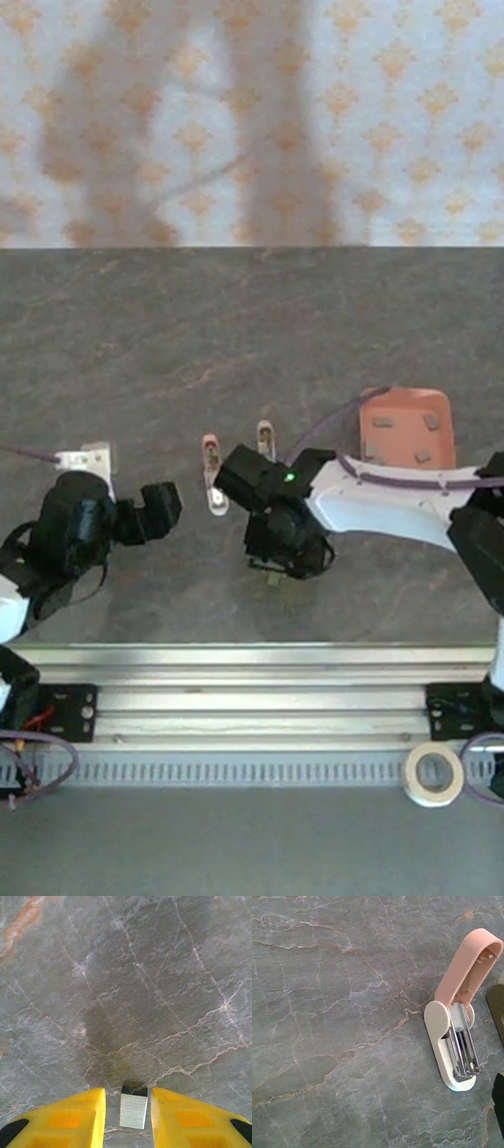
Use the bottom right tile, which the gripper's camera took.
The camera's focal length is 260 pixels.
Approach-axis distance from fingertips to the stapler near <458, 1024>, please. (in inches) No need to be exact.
~3 inches
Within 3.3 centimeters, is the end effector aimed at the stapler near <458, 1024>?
nope
